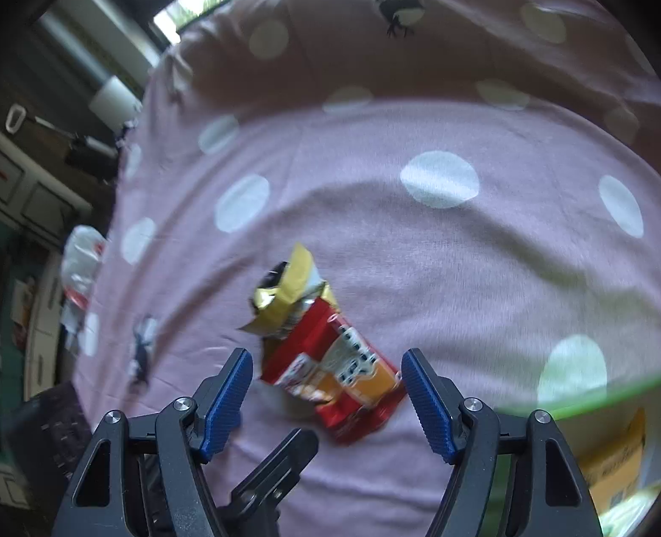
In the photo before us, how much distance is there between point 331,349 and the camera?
0.470 feet

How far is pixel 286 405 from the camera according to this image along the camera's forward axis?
163mm

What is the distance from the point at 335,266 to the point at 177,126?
14.77 inches

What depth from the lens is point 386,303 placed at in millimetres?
171

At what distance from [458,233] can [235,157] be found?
275 mm

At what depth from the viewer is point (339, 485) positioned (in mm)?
127

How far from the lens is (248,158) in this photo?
11.34 inches

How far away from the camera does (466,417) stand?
0.065 m

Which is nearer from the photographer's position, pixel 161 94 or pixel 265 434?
pixel 265 434

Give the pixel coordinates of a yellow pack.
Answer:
[617, 464]

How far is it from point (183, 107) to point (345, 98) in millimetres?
274

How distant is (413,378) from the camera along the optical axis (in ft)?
0.326

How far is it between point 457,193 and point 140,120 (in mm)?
546

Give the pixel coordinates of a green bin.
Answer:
[583,396]

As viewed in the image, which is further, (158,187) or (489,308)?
(158,187)

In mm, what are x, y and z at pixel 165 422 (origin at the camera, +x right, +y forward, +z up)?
(-51, 58, -47)

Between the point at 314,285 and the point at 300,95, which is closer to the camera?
the point at 314,285

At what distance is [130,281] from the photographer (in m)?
0.272

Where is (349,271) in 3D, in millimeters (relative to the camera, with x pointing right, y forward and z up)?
(14, 188, -2)
